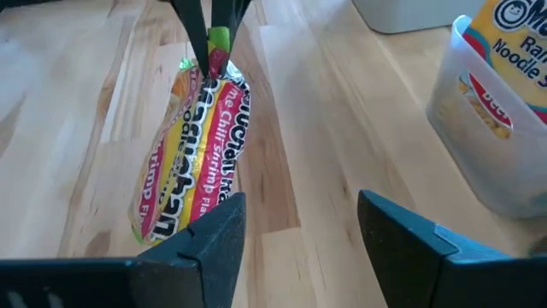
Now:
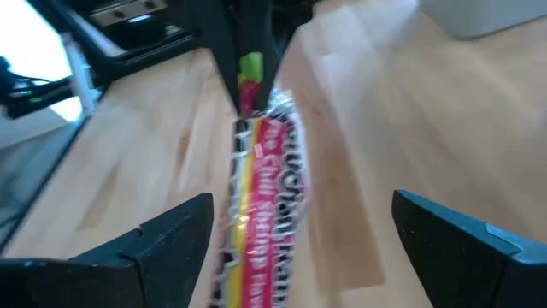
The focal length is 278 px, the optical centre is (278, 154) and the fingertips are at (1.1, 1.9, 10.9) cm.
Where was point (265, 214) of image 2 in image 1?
[217, 154]
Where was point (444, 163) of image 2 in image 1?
[355, 137]
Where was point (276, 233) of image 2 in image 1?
[222, 169]
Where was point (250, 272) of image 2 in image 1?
[202, 195]
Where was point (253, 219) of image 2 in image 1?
[207, 156]
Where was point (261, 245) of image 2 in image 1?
[211, 177]
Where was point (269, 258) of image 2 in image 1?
[216, 187]
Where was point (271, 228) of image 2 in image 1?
[219, 166]
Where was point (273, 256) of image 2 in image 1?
[219, 186]
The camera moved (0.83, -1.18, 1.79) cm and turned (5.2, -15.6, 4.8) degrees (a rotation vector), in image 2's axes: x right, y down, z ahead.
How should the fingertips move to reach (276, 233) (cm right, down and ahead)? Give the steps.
Match in image 1: (222, 169)
Lens distortion: small
With the camera's turn undone = (222, 169) rotated by (-5.2, 15.6, -4.8) degrees = (301, 196)
Shift in y = 196 - 233 = -37 px
Pixels from centre = 196 - 154 = 42 px
Depth = (focal length * move down - pixels from centre * move ahead) / shift = (278 * (-1.18) - 42 * 1.79) / (-37) = (-328.04 - 75.18) / (-37) = -403.22 / (-37) = 10.9 cm
Right of the camera = (x - centre x) * depth / focal length = (276 - 278) * 10.9 / 278 = -0.1 cm
Down from the camera = (y - centre y) * depth / focal length = (233 - 154) * 10.9 / 278 = 3.1 cm
From the fingertips = (right, down, depth) - fingertips = (-0.1, 3.1, 10.9) - (1.1, 1.9, 10.9) = (-1.2, 1.2, 0.0) cm
Between the fingers? maybe
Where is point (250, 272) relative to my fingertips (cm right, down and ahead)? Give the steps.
Match in image 1: (202, 195)
Lens distortion: small
With the camera's turn undone = (202, 195) rotated by (-5.2, 15.6, -4.8) degrees = (283, 222)
Shift in y = 222 - 272 = -50 px
Pixels from centre = 222 - 154 = 68 px
Depth = (focal length * move down - pixels from centre * move ahead) / shift = (278 * (-1.18) - 68 * 1.79) / (-50) = (-328.04 - 121.72) / (-50) = -449.76 / (-50) = 9.0 cm
Right of the camera = (x - centre x) * depth / focal length = (250 - 278) * 9.0 / 278 = -0.9 cm
Down from the camera = (y - centre y) * depth / focal length = (272 - 154) * 9.0 / 278 = 3.8 cm
From the fingertips = (right, down, depth) - fingertips = (-0.9, 3.8, 9.0) - (1.1, 1.9, 10.9) = (-2.0, 1.9, -1.9) cm
Between the fingers? maybe
